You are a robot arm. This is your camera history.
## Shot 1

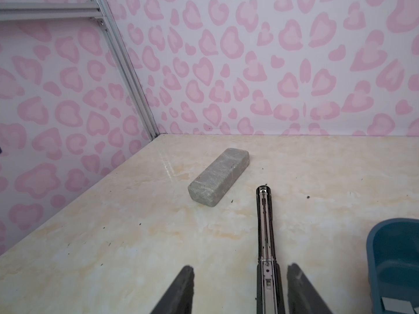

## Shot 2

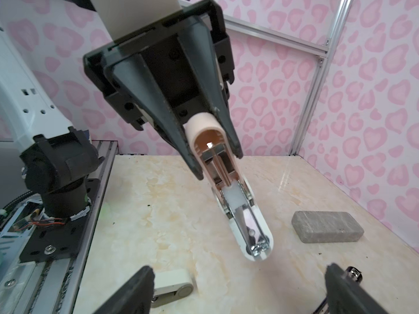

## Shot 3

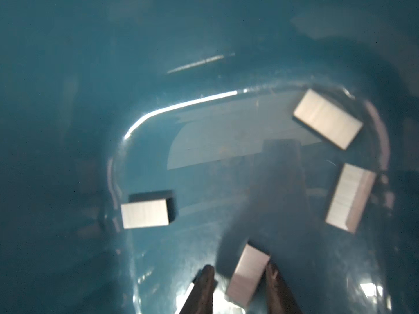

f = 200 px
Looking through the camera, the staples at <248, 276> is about 0.095 meters away.
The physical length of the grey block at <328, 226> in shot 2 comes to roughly 0.167 meters.
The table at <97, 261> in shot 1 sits 0.343 meters from the camera.
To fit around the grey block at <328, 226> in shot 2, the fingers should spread 0.072 meters.
